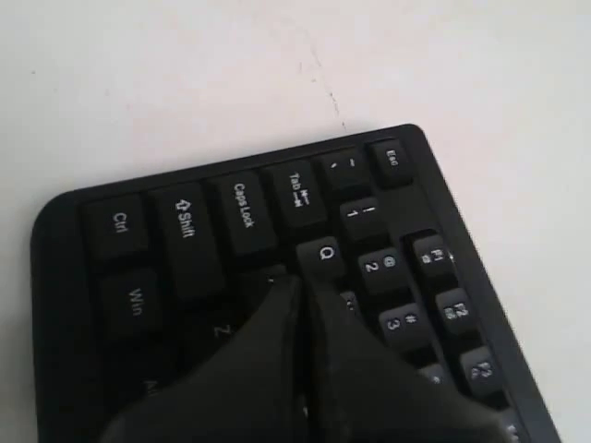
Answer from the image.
(1) From where the camera is, is the surface at (381, 35) the more distant one compared to the surface at (472, 309)? Yes or no?
Solution: Yes
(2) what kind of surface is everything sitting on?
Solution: It's on a plain, pale surface with a few dark marks.
(3) How far is the keyboard at (186, 232) from where the picture was taken in m?
Solution: 0.141
(4) How much distance lies between the surface at (487, 334) and the surface at (381, 35), point to point in m?
Solution: 0.145
(5) distance the surface at (550, 150) and the keyboard at (186, 232)
[m]
Solution: 0.175
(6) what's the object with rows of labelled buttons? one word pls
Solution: Keyboard
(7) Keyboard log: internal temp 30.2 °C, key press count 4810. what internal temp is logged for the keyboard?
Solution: The keyboard's internal temp is logged as 30.2 °C.
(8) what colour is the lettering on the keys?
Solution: white
